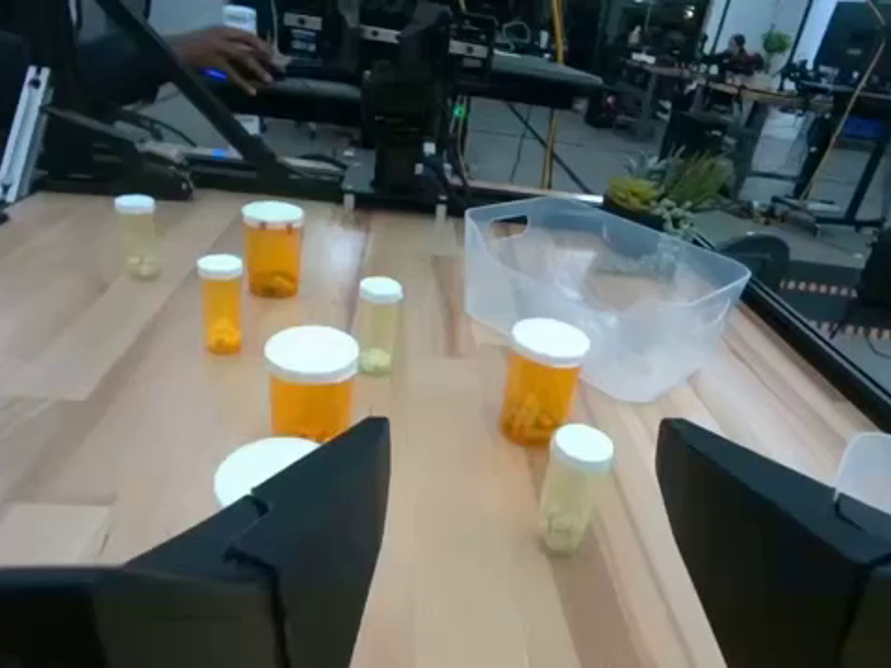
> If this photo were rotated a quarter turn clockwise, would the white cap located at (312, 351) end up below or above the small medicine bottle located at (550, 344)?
above
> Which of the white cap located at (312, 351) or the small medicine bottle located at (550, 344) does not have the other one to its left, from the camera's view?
the white cap
